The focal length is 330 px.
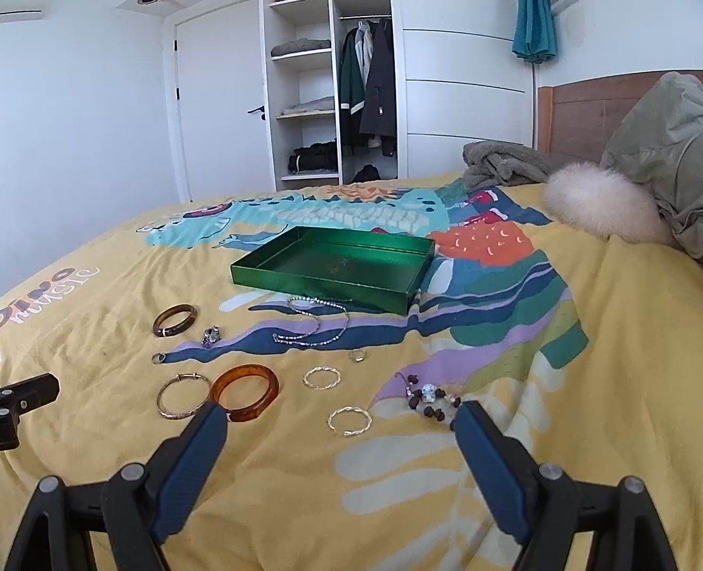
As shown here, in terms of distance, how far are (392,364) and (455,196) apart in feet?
2.589

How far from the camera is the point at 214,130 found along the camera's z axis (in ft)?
7.419

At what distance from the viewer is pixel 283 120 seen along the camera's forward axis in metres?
1.804

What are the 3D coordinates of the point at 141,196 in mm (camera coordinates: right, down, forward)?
(-1606, -720, 2094)

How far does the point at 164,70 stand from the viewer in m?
2.017

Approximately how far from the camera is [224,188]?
97.54 inches

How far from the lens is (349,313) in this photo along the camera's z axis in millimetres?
449

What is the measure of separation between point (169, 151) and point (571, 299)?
116.28 inches

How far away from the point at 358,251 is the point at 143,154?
2.363 meters

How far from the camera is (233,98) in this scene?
212.1 cm

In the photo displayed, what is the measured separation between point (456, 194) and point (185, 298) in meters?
0.850

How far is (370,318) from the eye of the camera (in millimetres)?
433

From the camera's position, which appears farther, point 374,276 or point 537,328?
point 374,276

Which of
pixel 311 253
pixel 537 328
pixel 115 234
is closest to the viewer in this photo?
pixel 537 328

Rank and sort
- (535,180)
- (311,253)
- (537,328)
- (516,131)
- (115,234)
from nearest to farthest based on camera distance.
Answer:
(537,328), (311,253), (535,180), (115,234), (516,131)

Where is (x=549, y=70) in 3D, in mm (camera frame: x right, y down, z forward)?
(958, -1068, 1123)

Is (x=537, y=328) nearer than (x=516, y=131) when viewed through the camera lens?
Yes

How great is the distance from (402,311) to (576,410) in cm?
26.5

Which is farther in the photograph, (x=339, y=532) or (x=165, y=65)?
(x=165, y=65)

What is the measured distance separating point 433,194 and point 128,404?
1.050 metres

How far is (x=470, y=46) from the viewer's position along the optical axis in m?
1.287

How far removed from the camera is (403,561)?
160mm

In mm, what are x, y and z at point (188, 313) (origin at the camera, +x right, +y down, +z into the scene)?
(-255, 40, 471)
